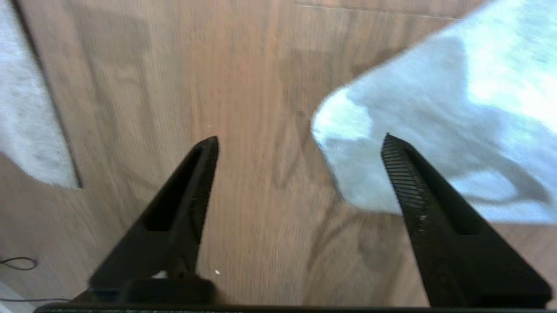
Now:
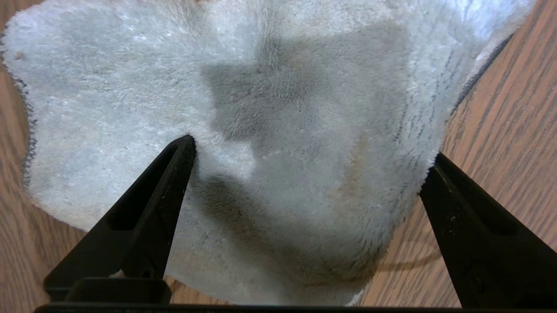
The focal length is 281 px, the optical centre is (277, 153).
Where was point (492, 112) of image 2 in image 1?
out of view
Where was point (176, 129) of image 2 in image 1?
out of view
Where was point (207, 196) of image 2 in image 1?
out of view
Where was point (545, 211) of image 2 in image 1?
out of view
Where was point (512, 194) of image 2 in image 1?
out of view
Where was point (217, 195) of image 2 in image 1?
out of view
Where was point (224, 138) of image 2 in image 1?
out of view
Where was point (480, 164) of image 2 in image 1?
out of view
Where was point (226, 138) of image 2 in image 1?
out of view
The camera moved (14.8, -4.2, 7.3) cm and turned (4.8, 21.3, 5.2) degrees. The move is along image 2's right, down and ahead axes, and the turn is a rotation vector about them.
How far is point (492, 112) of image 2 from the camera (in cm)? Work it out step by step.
In image 1: out of view, so can't triangulate
Estimated depth ~ 12.9 cm
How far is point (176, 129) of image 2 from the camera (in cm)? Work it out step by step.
In image 1: out of view, so can't triangulate
Estimated depth ~ 12.9 cm
